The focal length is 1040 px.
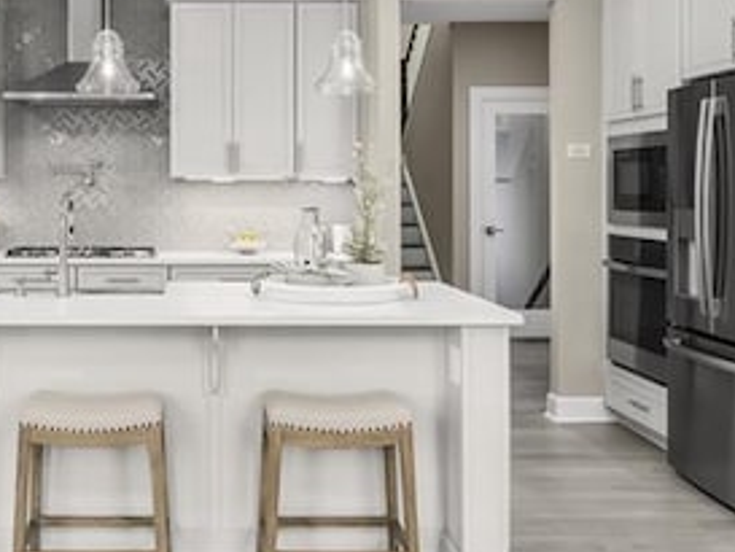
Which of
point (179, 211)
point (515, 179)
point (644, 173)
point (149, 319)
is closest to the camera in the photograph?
point (149, 319)

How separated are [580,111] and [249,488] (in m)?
3.30

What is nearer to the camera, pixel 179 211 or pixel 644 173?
pixel 644 173

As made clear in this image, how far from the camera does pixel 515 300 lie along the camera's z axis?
356 inches

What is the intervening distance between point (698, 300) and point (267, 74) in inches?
107

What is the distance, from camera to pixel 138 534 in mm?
3453

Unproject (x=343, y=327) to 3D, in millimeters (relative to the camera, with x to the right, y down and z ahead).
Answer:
(-82, 159, 3285)

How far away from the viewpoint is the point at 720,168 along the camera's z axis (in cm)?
432

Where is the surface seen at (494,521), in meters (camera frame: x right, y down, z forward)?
(0.38, 0.76, 3.39)

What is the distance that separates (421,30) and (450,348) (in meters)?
6.43

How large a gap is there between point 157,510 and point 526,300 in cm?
634

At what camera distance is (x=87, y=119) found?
6.17 meters

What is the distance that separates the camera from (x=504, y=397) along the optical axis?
3.40m

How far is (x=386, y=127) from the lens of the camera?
228 inches

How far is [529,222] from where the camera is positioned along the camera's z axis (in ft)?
29.6

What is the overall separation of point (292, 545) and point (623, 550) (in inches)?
46.9

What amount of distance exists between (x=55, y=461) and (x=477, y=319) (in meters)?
1.45

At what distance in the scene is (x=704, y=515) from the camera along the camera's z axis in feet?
14.4

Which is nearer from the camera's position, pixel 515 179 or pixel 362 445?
pixel 362 445

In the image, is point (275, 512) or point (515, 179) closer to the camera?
point (275, 512)

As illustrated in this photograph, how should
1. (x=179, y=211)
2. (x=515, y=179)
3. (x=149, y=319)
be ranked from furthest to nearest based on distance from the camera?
(x=515, y=179) → (x=179, y=211) → (x=149, y=319)

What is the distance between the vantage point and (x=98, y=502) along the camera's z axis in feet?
11.1

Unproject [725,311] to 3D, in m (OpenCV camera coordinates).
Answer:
(1.35, 0.13, 4.34)
